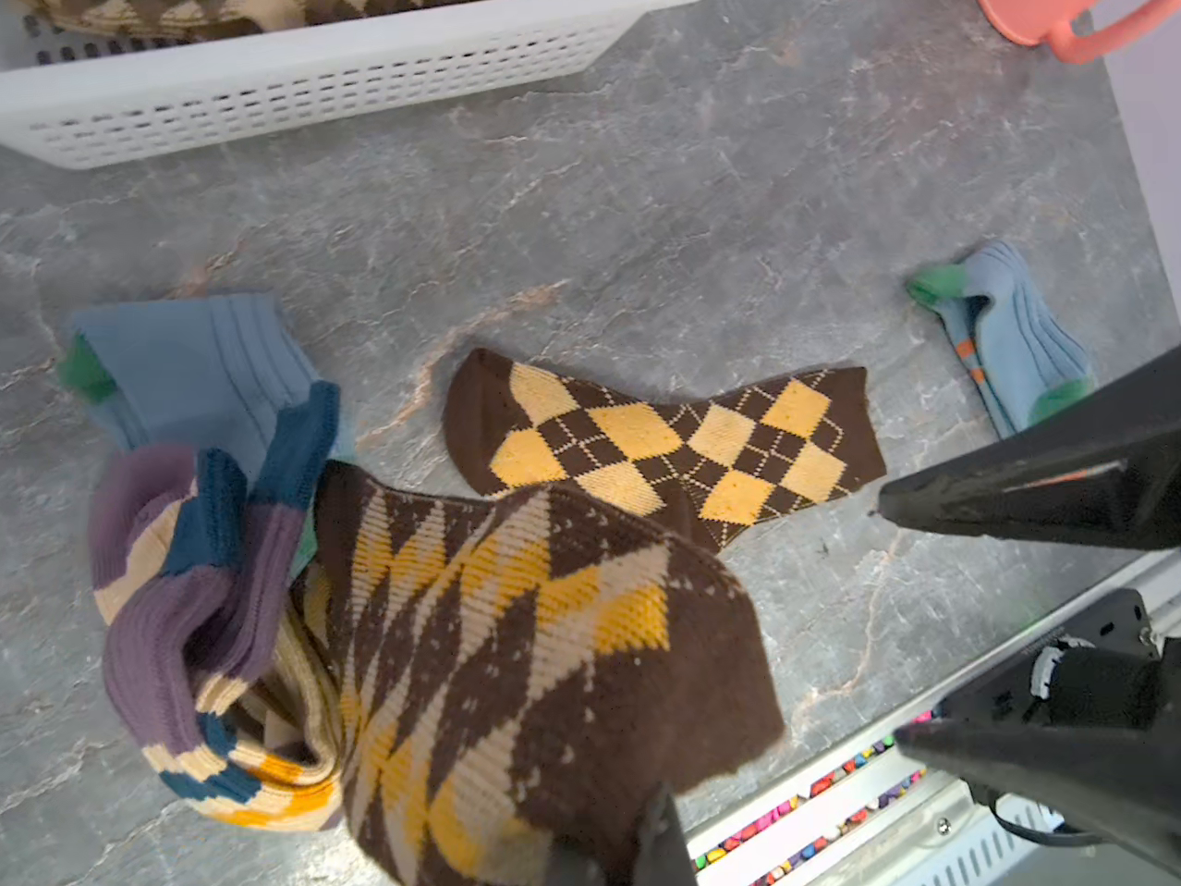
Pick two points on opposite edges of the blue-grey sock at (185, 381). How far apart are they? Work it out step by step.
Actual size ~ 6.2 cm
Edge pixels: (172, 441), (205, 298)
Size in the image = sqrt((205 - 172)**2 + (441 - 298)**2) = 147 px
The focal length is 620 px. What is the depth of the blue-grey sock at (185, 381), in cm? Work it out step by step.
Depth = focal length * actual size / size in the image = 620 * 6.2 / 147 = 26.1 cm
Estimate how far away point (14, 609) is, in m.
0.27
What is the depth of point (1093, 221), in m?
0.49
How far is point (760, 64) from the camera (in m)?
0.40
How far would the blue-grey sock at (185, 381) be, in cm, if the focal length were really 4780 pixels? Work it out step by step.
Depth = focal length * actual size / size in the image = 4780 * 6.2 / 147 = 201.6 cm
